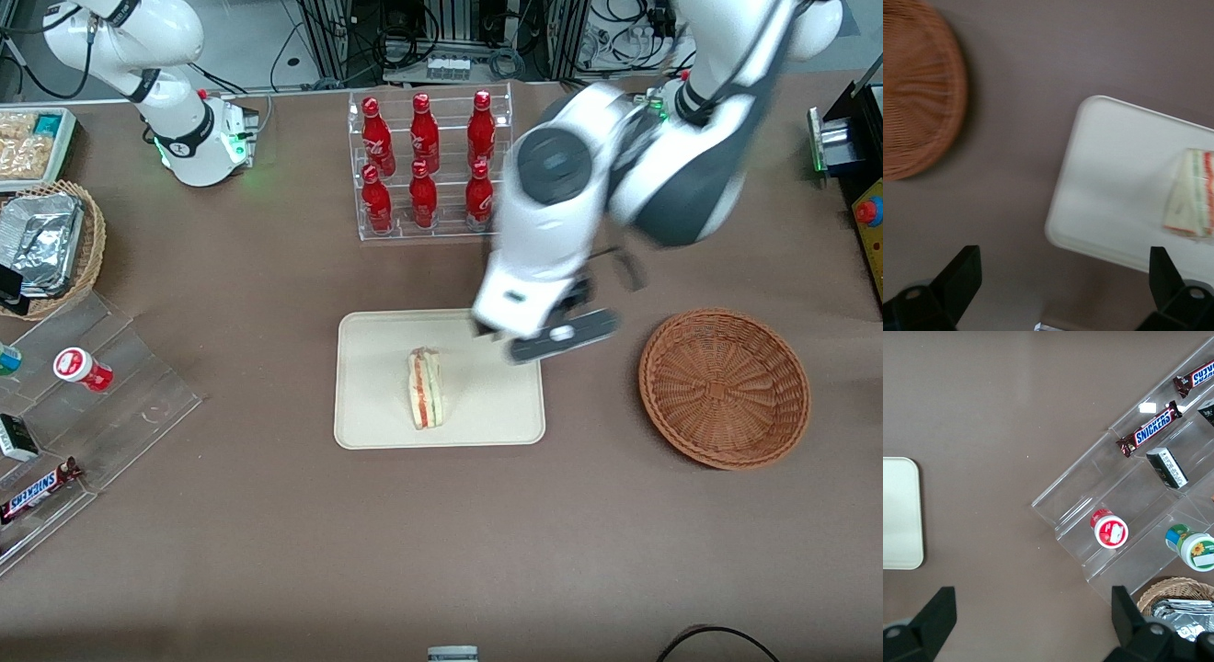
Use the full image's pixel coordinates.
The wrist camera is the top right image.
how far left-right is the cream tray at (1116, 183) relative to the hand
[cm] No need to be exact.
6 centimeters right or so.
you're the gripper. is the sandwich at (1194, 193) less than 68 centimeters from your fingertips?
yes
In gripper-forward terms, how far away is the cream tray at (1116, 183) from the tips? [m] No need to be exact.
Approx. 0.31 meters.
